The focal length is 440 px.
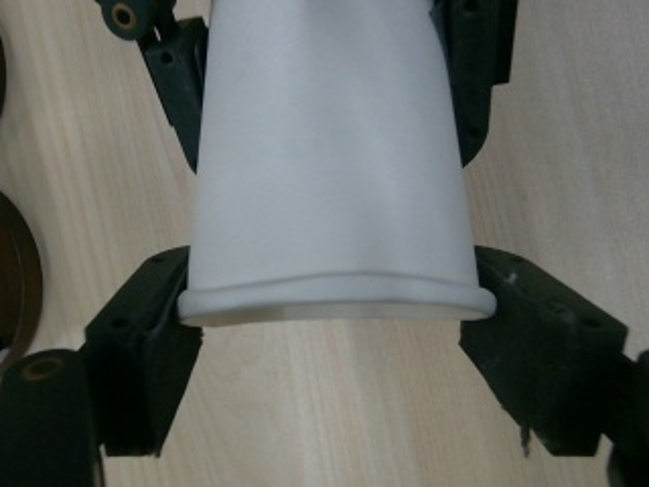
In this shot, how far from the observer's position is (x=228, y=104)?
0.064 metres

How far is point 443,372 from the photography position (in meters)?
0.165

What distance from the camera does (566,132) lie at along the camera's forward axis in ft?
0.515

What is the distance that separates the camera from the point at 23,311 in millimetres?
183

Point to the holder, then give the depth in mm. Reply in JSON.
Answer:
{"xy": [3, 252], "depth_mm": 183}

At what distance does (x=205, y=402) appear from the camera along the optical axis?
180mm

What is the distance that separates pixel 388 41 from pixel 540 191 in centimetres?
11.7

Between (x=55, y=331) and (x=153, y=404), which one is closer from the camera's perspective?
(x=153, y=404)

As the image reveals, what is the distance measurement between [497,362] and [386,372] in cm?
9.5

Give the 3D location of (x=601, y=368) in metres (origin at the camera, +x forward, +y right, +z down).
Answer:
(0.062, 0.037, 0.017)

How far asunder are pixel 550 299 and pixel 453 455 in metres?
0.121

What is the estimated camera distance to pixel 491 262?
0.076 meters

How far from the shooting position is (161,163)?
0.595ft

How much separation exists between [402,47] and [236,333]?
0.139 m

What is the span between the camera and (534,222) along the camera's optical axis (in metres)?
0.159

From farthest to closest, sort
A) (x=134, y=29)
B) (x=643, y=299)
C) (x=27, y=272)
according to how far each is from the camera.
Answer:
1. (x=27, y=272)
2. (x=643, y=299)
3. (x=134, y=29)

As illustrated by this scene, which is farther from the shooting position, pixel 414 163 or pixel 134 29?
pixel 134 29

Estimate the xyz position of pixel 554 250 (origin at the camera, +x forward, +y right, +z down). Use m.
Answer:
(0.158, 0.080, 0.002)
